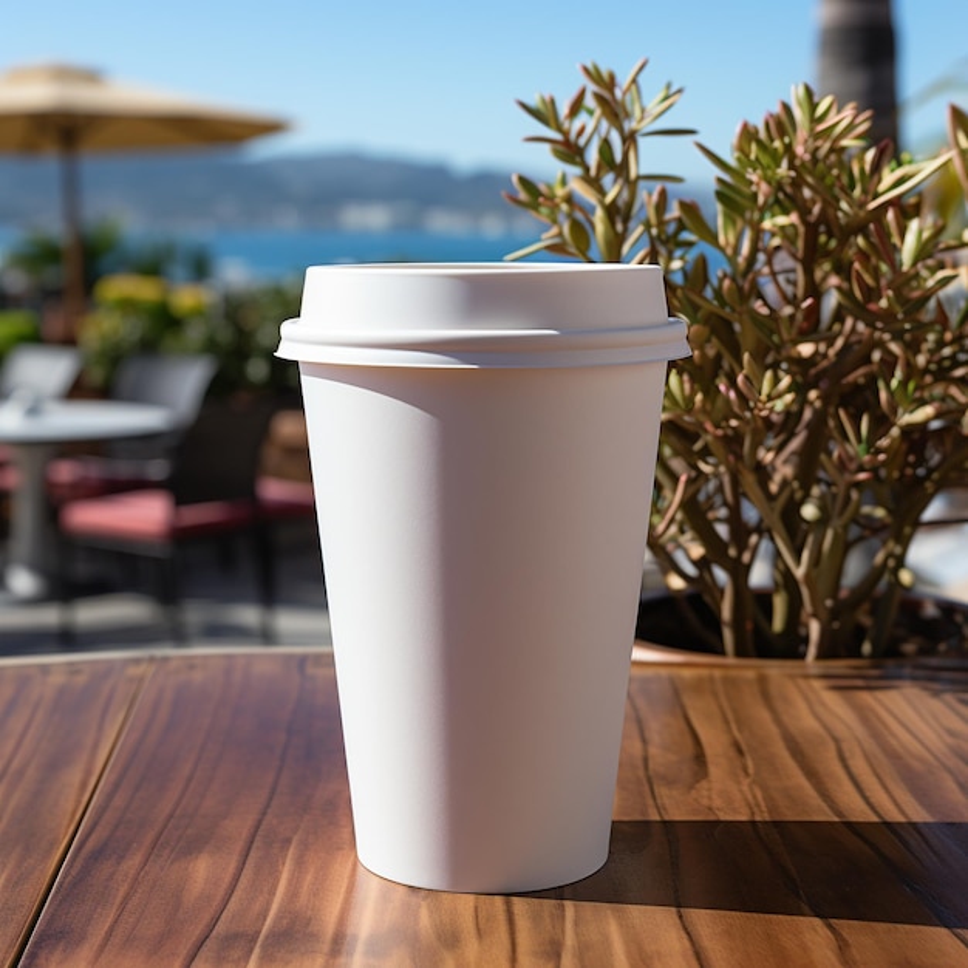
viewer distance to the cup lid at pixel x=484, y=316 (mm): 500
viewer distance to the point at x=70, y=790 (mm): 530
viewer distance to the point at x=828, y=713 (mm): 550
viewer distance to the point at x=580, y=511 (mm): 505
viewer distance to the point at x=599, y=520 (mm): 506
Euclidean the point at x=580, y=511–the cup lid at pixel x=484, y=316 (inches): 2
